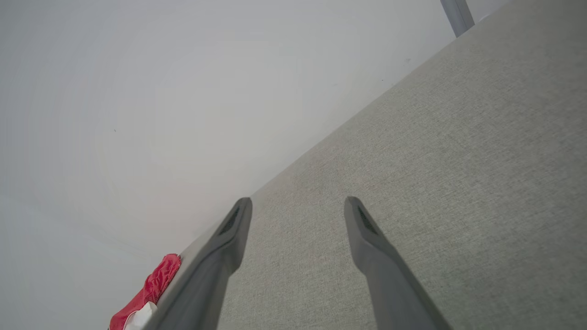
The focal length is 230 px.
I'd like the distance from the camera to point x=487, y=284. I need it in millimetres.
Around 140 millimeters
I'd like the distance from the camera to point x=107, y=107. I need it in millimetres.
Around 556 millimeters
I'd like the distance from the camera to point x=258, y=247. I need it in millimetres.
Around 336 millimeters
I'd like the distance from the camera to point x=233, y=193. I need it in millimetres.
Around 715 millimeters
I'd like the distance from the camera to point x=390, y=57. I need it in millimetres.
Around 499 millimeters
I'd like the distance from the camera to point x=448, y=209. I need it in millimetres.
Around 182 millimeters
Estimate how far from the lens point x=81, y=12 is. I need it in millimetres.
Around 434 millimeters
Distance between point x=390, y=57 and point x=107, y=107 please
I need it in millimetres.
Around 691 millimeters
